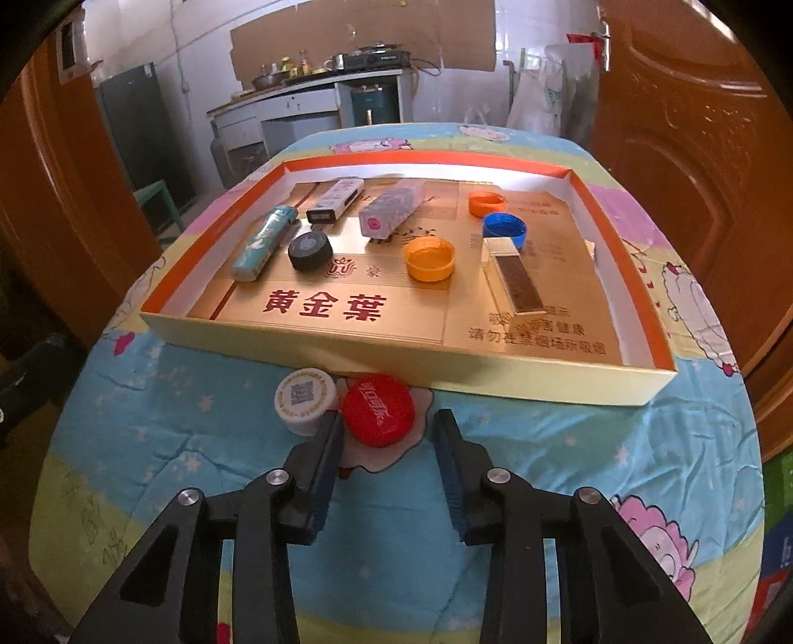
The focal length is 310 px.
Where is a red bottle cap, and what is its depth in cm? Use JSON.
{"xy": [378, 412], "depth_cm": 11.9}
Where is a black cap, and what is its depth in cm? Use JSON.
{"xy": [310, 251], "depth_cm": 18.9}
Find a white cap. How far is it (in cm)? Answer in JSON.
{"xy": [307, 394], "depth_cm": 12.8}
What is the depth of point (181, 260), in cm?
18.1
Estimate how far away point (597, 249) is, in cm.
17.8
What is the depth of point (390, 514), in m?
0.104
